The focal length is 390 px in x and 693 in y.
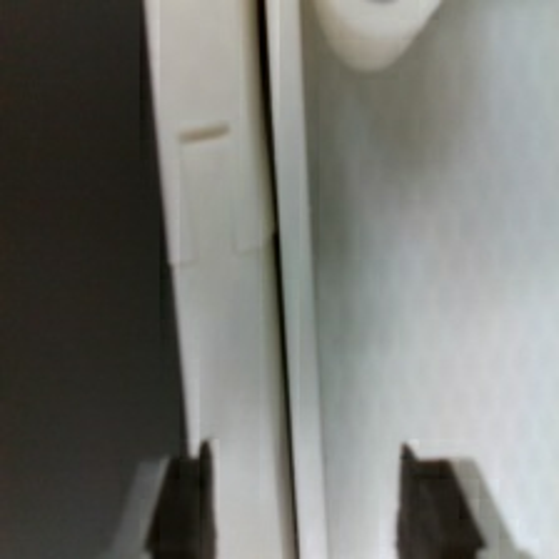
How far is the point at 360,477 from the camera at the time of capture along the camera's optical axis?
0.116 metres

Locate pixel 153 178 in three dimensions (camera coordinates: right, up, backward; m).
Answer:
(-0.038, 0.016, -0.116)

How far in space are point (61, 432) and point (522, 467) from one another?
0.140 metres

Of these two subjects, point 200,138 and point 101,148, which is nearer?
point 200,138

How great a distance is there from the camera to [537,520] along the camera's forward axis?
112 mm

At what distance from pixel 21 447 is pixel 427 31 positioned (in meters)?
0.143

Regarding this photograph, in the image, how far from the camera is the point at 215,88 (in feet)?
0.291

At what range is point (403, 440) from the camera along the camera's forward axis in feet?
0.373

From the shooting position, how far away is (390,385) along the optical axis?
0.370ft

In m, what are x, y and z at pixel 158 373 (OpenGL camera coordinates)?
(-0.038, -0.017, -0.122)

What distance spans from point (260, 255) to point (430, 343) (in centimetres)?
5.2

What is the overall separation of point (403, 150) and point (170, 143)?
0.198ft

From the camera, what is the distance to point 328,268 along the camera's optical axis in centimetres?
11.1

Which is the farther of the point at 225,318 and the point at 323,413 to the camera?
the point at 323,413

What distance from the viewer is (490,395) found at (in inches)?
4.34

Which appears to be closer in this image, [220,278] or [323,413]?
[220,278]

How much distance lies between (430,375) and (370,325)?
0.018m

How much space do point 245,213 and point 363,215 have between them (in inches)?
1.40

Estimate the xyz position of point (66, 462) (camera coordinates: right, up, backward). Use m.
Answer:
(-0.070, -0.034, -0.128)

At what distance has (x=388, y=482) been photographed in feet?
0.378

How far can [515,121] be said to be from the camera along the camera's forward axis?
10.3 cm
